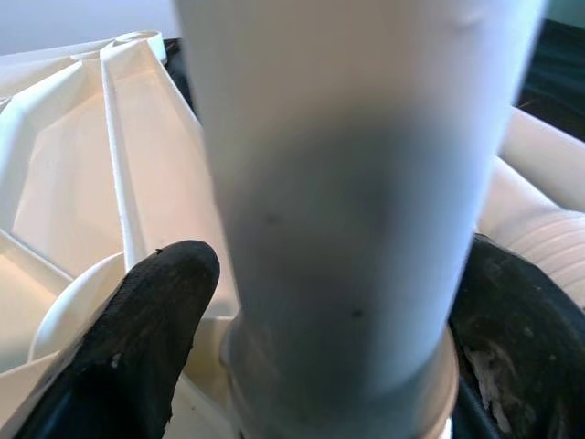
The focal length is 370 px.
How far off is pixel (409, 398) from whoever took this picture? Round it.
7 cm
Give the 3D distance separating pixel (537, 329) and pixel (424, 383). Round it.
2 cm
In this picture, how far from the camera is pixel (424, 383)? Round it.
7 cm
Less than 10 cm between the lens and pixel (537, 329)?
Yes
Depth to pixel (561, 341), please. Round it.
6 cm
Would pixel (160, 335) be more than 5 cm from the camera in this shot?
Yes
